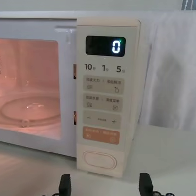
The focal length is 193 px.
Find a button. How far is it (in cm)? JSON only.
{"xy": [97, 160], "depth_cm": 31.7}
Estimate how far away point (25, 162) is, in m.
0.37
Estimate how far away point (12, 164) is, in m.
0.36
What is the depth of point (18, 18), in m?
0.27
